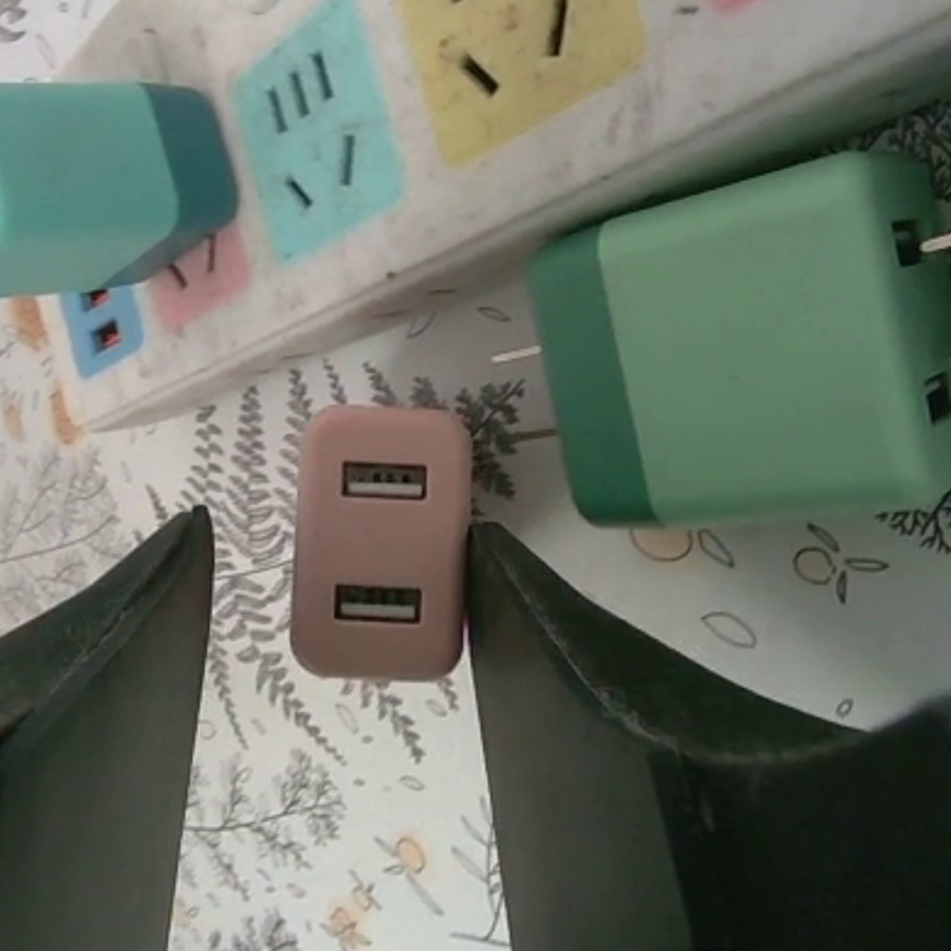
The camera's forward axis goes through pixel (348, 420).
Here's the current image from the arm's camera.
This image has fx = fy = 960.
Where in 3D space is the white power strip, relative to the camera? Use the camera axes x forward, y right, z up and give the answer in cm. (12.2, 2.1, 4.6)
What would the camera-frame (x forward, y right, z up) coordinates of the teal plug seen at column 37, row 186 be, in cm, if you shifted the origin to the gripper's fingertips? (-0.2, -4.6, 5.5)
